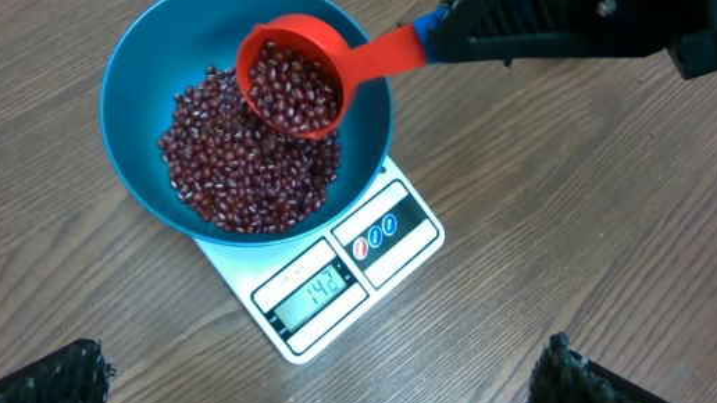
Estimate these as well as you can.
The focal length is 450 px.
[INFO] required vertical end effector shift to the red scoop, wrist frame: 44 mm up
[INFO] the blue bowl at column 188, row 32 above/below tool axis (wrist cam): 45 mm up
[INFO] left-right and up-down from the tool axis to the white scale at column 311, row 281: 11 mm left; 117 mm down
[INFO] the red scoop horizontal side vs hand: right
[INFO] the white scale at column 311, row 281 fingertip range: 228 mm
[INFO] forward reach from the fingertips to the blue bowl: 243 mm
